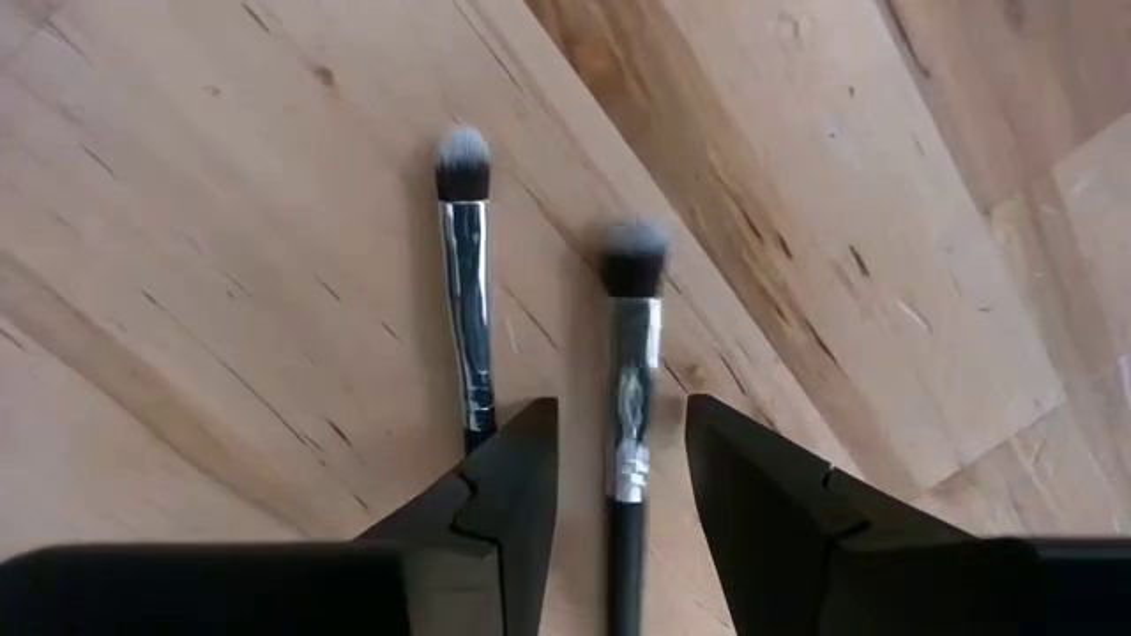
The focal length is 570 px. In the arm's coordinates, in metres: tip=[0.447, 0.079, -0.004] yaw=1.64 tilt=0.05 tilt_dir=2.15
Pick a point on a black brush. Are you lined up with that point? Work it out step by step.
Black brush: pixel (465, 152)
Going straight down, the gripper lands at: (631, 414)
Error right in the picture: about -0.028 m
Error up in the picture: about 0.049 m
Picture right, in the arm's axes = (cos(yaw), sin(yaw)) = (cos(1.64), sin(1.64)) = (-0.069, 0.998)
Picture up, in the arm's axes = (-sin(yaw), cos(yaw)) = (-0.998, -0.069)
Move = error right * picture right + error up * picture up = -0.028 * (-0.069, 0.998) + 0.049 * (-0.998, -0.069) = (-0.047, -0.031) m
Target = tip + move = (0.447, 0.079) + (-0.047, -0.031) = (0.400, 0.048) m
Length of the move = sqrt((-0.047)^2 + (-0.031)^2) = 0.056 m
Lined up (within 0.02 m)? 0.056 >= 0.02, so no
